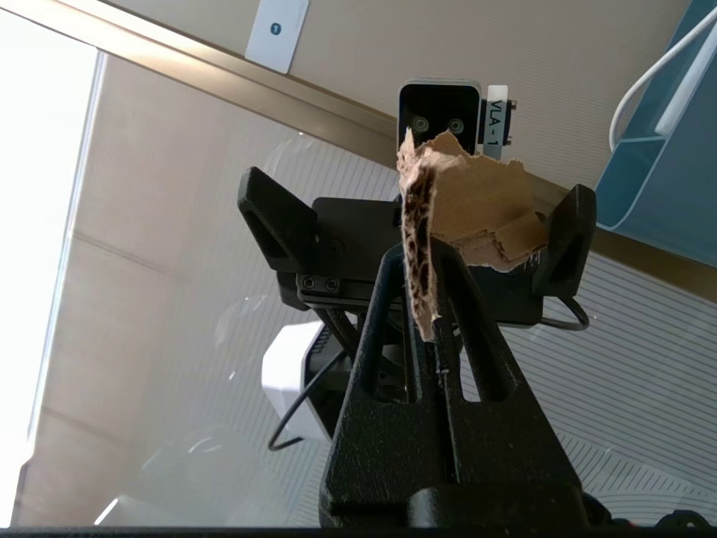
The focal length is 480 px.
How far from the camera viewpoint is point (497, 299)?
0.223 metres

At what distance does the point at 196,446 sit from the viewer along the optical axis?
2.854 ft

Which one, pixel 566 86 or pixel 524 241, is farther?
pixel 566 86

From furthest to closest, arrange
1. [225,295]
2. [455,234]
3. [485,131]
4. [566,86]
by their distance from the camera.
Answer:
[225,295] → [566,86] → [485,131] → [455,234]

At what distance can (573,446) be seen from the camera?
77.1 centimetres

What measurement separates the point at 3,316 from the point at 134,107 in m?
0.447

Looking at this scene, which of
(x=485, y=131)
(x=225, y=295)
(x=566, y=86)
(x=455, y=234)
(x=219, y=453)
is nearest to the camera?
(x=455, y=234)

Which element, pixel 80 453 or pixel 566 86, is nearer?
pixel 566 86

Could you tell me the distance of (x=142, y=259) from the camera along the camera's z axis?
2.508 feet

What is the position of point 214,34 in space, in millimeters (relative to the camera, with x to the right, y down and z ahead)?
(-180, -294, 612)

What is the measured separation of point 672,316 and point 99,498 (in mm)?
1069

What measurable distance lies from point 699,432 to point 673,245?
18.50 inches

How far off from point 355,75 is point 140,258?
43.7cm

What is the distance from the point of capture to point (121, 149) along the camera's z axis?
71.2cm

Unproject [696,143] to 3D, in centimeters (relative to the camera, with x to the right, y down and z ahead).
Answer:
(30.0, -11.1, 41.2)

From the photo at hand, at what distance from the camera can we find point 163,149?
0.700 metres

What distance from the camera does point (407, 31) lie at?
571 millimetres

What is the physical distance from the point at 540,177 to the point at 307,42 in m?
0.333

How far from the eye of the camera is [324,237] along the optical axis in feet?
0.767

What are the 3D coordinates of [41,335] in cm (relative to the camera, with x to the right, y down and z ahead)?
(-54.5, 11.4, 84.7)

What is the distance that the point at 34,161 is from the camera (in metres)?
0.742

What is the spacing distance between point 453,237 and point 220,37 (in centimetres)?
59.3

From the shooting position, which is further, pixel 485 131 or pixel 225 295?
pixel 225 295
